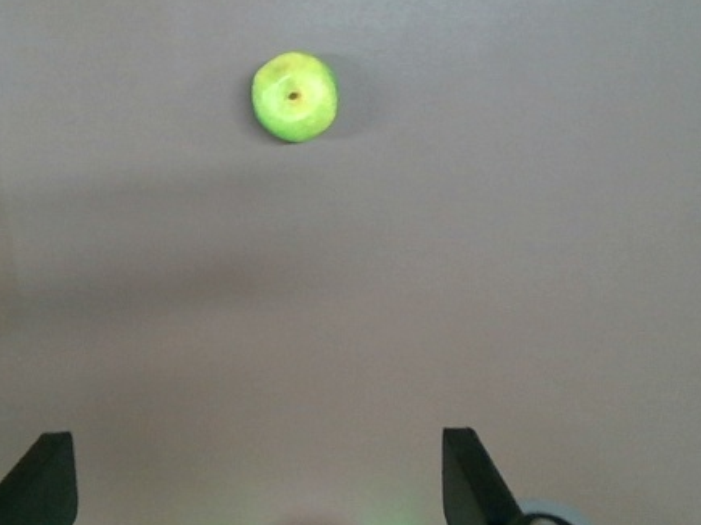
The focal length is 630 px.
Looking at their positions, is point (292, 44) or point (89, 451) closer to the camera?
point (292, 44)

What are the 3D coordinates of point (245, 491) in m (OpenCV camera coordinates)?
(-0.120, 0.261, 0.722)

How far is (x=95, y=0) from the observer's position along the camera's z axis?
554mm

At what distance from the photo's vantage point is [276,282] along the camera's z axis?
64.9cm

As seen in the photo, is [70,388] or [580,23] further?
[70,388]

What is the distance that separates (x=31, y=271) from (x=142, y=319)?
126mm

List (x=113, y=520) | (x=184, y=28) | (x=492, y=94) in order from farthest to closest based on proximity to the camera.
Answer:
(x=113, y=520) > (x=492, y=94) > (x=184, y=28)

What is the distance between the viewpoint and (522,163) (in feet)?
2.061

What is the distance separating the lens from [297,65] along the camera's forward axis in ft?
1.746

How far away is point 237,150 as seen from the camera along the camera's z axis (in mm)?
606

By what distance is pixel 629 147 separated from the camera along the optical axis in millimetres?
630

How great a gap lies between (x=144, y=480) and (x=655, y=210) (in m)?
0.624

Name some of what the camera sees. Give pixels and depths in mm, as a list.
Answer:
- apple [294,95]: 534 mm

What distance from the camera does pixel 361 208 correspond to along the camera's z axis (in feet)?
2.073

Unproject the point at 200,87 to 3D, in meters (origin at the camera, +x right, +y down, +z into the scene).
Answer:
(-0.145, -0.169, 0.585)

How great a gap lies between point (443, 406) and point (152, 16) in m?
0.505

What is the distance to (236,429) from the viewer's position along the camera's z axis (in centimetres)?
69.8

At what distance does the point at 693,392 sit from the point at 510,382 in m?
0.201
